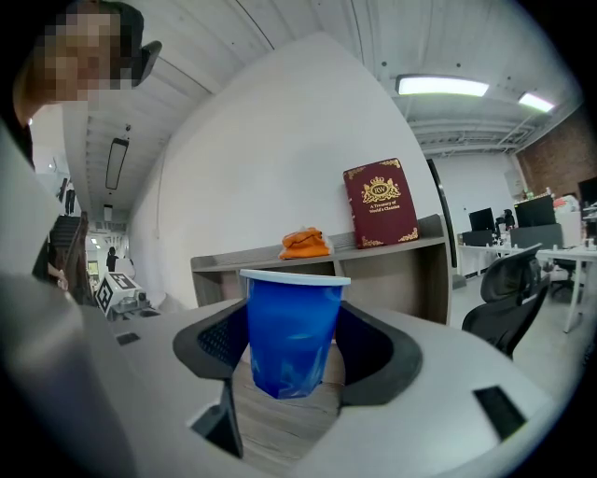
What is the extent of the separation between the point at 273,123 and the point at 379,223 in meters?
0.63

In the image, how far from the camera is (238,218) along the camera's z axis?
607 mm

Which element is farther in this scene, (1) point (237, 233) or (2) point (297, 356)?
(1) point (237, 233)

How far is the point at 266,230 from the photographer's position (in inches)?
21.39

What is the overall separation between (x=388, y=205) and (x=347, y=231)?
0.14 meters

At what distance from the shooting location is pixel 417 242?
0.803ft

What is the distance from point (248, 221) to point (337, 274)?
433 mm

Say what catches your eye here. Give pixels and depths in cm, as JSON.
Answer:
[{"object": "dark red book", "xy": [382, 204], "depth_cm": 32.3}]

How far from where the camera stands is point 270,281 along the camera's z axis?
0.06 m

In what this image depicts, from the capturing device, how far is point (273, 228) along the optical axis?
1.738 ft

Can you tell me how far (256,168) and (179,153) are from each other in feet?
3.72

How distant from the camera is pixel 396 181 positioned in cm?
30.5

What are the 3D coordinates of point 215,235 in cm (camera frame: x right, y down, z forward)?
(-42.9, -0.3, 67.3)

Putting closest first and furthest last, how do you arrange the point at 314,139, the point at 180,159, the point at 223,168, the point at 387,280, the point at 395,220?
the point at 395,220, the point at 387,280, the point at 314,139, the point at 223,168, the point at 180,159

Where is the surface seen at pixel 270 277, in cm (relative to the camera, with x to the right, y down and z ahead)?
(-1.2, 1.8, 6.0)

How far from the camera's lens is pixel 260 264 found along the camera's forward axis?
0.39 m

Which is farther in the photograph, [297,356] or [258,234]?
[258,234]

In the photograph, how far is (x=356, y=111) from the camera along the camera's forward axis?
410 millimetres
